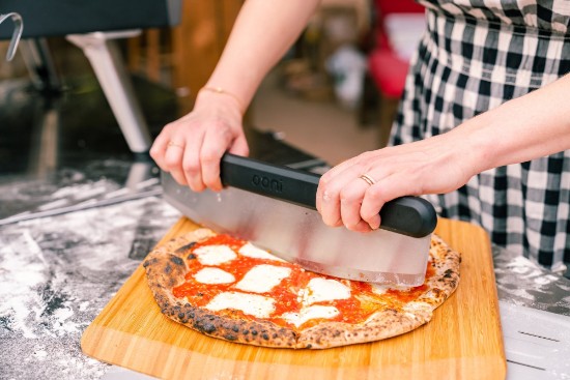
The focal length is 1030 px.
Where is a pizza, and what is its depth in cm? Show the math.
Position in the image: (286, 293)
Edge pixels: (149, 284), (442, 302)
Apparent size = √((442 - 149)² + (302 - 284)²) = 294 px
Physical size ≈ 28.8 cm
Depth = focal length × physical size / apparent size = 1030 × 28.8 / 294 = 100.9 cm
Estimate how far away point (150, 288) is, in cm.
103.0
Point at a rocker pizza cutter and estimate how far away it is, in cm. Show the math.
Position in the image: (303, 228)
Edge pixels: (162, 182), (427, 257)
Apparent size = √((427 - 162)² + (257 - 182)²) = 275 px
Physical size ≈ 28.2 cm
Depth = focal length × physical size / apparent size = 1030 × 28.2 / 275 = 105.6 cm
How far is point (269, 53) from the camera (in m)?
1.257
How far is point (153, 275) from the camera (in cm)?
104.4
